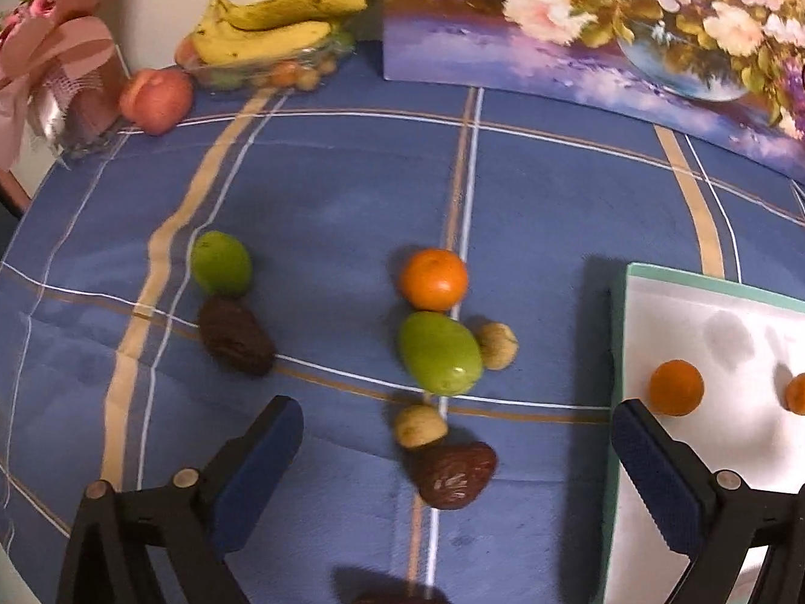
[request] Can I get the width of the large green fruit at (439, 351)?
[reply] around 4.9 cm
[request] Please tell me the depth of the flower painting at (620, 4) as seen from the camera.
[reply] around 24.1 cm
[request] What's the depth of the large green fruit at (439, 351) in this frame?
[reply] around 18.4 cm
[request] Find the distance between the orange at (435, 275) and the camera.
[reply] around 20.6 cm
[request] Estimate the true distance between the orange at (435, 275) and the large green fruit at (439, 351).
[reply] around 4.5 cm
